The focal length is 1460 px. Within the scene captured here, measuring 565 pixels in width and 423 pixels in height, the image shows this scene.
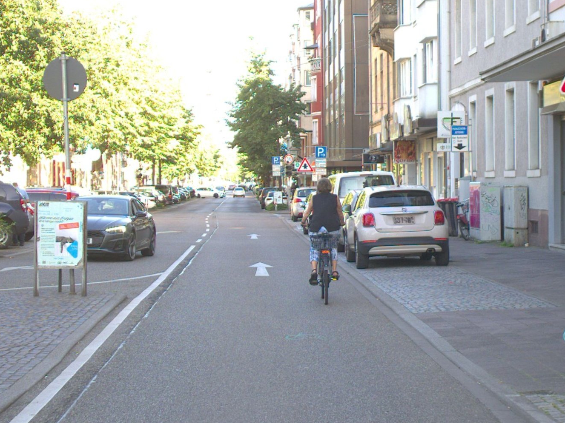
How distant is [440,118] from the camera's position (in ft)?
157

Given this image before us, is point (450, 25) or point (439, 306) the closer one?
point (439, 306)

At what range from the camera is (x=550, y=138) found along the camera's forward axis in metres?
33.3

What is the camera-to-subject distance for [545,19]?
32900 millimetres

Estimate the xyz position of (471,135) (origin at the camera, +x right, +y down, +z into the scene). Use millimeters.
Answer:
(5181, -2072, 39979)

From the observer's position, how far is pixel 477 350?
14.3 m

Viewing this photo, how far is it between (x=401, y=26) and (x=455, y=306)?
140ft

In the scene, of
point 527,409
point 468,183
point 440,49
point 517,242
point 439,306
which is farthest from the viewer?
point 440,49

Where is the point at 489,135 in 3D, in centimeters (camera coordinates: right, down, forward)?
(597, -217, 4201)

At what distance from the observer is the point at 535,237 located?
33.5 metres

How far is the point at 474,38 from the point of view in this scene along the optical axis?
4500 centimetres

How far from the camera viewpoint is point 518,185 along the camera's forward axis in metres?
36.5

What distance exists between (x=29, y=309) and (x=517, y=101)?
69.5ft

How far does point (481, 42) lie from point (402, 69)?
22.8 metres

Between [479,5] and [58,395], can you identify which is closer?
[58,395]

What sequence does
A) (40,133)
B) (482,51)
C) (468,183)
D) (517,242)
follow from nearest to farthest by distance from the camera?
(517,242) < (482,51) < (468,183) < (40,133)

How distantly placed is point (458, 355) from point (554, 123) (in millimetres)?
18786

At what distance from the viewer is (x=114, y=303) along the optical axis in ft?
61.3

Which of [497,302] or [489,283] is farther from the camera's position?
[489,283]

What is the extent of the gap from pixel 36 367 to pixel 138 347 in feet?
6.47

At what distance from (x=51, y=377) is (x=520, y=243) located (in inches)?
928

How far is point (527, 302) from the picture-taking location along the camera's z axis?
19215 mm

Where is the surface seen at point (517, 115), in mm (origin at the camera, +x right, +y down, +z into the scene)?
(5889, -2396, 36578)
